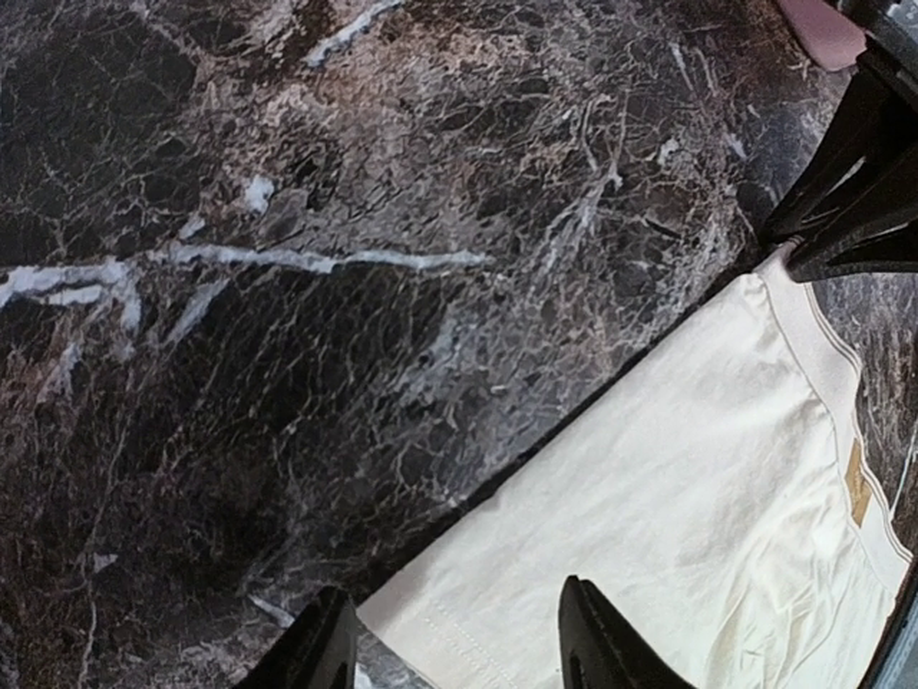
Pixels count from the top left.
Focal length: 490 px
**To slide the tan label seen at 858,488 to the horizontal centre of the photo, which way should it move, left or right?**
left

**If a crop mistakenly cut the tan label seen at 858,488 out of the photo, which half was removed, left or right?**
right

**Which half of the photo could you skip when looking for the part of the garment seen at 712,494, right or left?**
left

